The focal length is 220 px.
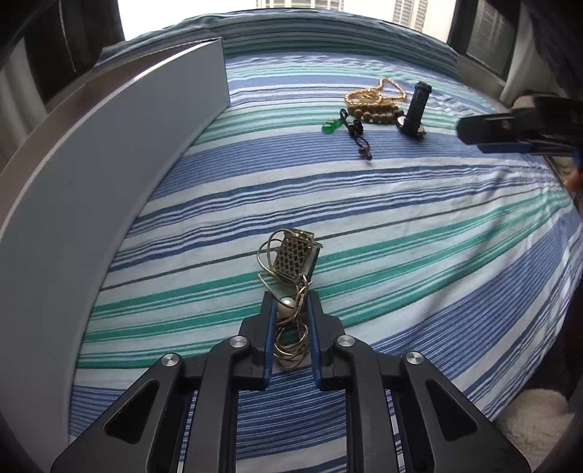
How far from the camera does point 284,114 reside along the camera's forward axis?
236mm

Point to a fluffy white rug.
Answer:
(532,411)

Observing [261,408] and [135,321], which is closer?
[261,408]

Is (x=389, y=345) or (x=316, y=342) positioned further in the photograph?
(x=389, y=345)

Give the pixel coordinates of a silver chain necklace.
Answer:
(291, 262)

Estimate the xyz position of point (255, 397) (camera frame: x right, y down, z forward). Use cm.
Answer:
(-1.8, 8.6, 10.0)

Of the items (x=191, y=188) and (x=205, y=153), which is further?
(x=205, y=153)

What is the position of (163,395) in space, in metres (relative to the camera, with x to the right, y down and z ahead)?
(-0.039, 0.049, 0.050)

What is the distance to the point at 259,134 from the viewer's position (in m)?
0.213

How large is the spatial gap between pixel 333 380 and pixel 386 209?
139 millimetres

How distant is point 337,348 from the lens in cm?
7.6

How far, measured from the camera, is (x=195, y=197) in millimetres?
169

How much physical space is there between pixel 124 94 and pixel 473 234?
306 mm

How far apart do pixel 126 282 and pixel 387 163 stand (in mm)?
248

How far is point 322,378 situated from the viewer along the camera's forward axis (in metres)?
0.067

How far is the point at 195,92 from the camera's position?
0.178 metres

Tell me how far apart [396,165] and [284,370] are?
0.201 meters

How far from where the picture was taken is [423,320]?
0.121m

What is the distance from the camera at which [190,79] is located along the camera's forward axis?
16.1 centimetres
